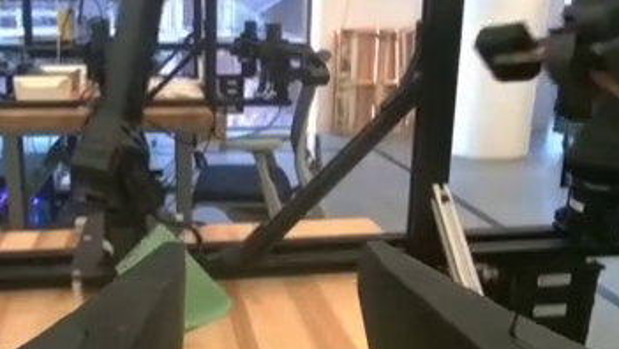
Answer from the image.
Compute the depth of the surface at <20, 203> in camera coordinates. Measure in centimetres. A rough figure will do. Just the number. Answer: 188
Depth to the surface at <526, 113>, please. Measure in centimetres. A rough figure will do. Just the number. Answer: 420
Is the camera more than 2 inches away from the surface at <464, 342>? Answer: yes
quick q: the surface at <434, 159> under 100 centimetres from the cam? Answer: yes
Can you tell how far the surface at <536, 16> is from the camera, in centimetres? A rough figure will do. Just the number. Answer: 411
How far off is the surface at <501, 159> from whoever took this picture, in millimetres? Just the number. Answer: 4332
